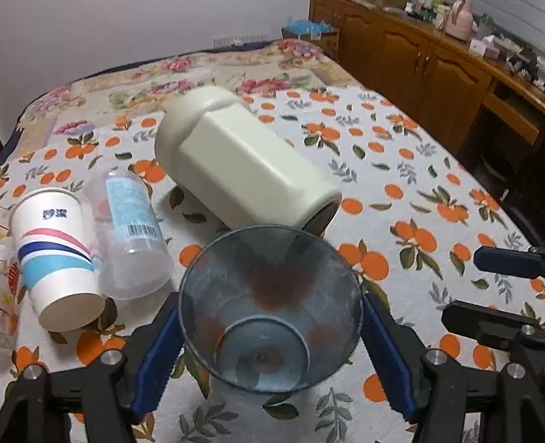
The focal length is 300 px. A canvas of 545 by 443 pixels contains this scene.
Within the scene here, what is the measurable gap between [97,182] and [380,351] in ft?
0.683

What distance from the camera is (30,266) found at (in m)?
0.142

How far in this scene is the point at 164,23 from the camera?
1.589 meters

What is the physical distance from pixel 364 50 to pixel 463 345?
6.056 feet

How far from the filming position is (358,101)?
410 millimetres

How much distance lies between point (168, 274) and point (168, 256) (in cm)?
1.7

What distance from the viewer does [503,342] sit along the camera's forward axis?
9.8 centimetres

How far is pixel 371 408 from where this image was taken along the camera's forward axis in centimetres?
15.6

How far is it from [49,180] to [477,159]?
1.725 meters

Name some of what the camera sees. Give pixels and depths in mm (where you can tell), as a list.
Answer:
- striped paper cup (56, 257): 150 mm
- cream jar (244, 163): 187 mm
- clear plastic bottle (131, 235)

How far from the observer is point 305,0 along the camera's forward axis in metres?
1.824

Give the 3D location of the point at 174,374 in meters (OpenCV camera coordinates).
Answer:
(-0.063, 0.098, 0.164)

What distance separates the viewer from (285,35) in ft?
5.682

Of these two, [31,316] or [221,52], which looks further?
[221,52]

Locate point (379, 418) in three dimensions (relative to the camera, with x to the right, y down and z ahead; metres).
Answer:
(0.069, 0.128, 0.152)

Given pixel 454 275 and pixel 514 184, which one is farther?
pixel 514 184

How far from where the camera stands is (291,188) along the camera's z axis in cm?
17.8

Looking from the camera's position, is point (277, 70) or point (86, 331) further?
point (277, 70)
